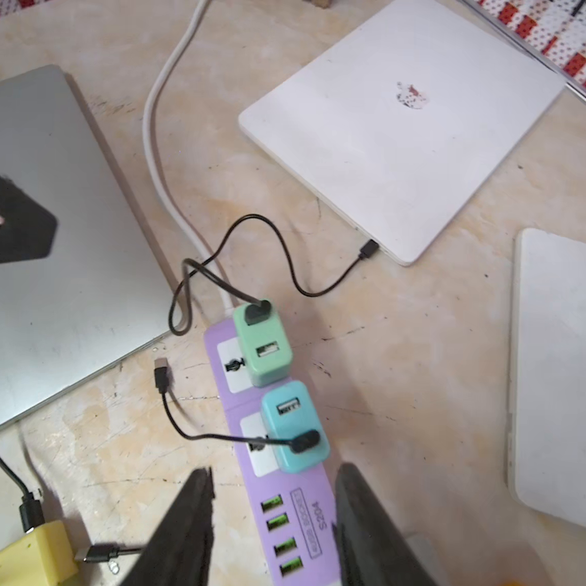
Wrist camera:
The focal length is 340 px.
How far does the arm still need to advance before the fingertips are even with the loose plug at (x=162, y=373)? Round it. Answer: around 0.14 meters
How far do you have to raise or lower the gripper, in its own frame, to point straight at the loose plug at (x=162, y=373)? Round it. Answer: down by 0.07 meters
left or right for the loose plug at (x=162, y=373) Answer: left
